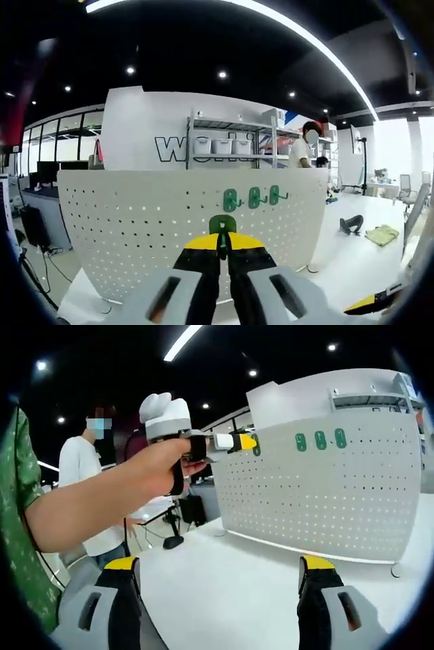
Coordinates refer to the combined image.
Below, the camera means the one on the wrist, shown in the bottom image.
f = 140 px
[request] What's the z-distance of the white table at pixel [224, 596] from the camera? Tell me briefly.
[reply] About 0.274 meters from the camera.
[request] Which is further into the scene, pixel [283, 561] or pixel [166, 470]? Answer in a sentence.
[reply] It would be pixel [283, 561].
[request] Can you measure the white table at pixel [224, 596] to pixel [232, 426]? Tell me briefly.
[reply] Around 4.291 meters, point to point.
[request] What depth would a depth sensor at the camera report for pixel [258, 457]? Answer in a sentence.
[reply] I'd estimate 0.402 meters.
